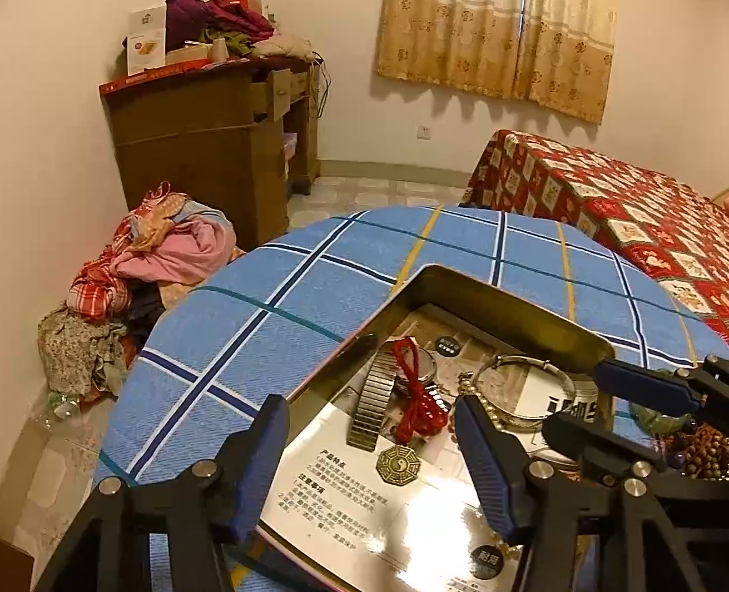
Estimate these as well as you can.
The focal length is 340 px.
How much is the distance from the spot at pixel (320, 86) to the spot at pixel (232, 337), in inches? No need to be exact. 80 inches
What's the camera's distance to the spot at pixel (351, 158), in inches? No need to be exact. 83 inches
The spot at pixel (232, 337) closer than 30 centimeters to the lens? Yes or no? yes
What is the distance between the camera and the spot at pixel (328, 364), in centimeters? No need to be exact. 16 centimeters
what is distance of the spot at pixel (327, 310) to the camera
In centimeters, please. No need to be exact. 25 centimeters
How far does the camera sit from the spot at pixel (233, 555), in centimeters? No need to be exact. 11 centimeters
